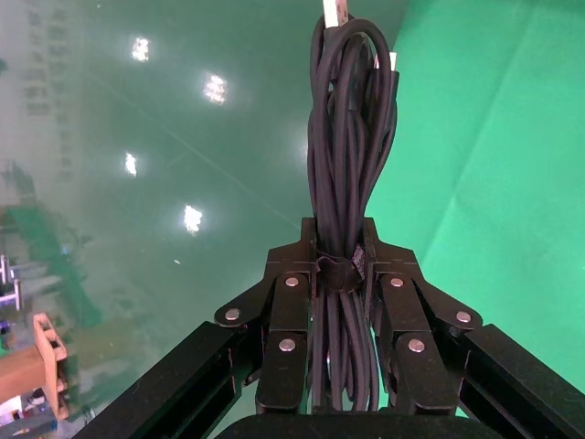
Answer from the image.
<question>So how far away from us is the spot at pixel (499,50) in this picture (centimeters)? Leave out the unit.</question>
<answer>32.0</answer>
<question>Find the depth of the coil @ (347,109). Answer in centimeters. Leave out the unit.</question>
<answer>13.7</answer>
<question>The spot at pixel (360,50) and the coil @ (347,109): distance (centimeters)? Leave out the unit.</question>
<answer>2.0</answer>
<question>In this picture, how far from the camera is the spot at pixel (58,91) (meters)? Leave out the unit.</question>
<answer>0.943</answer>
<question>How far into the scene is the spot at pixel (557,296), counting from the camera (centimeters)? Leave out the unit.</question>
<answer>32.5</answer>
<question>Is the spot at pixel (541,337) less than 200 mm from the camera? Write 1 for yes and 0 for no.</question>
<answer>0</answer>
